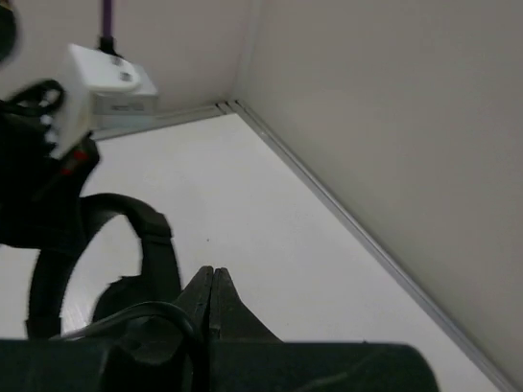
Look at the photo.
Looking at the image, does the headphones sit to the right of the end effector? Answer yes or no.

no

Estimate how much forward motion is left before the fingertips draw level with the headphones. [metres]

0.05

